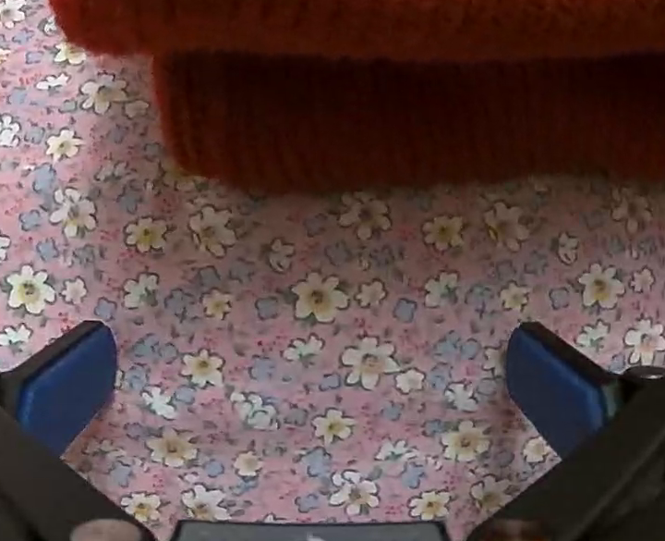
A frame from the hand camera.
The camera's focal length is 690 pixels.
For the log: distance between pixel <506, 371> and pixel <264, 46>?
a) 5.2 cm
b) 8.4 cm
b)
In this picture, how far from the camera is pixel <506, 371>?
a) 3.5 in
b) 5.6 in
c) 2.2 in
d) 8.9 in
b)
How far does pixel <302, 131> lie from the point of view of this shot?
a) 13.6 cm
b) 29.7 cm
a)
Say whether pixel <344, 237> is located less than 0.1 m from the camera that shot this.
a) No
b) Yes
a)
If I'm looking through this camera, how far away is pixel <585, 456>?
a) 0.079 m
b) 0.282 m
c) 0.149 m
a)
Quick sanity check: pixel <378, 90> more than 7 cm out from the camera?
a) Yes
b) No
a)
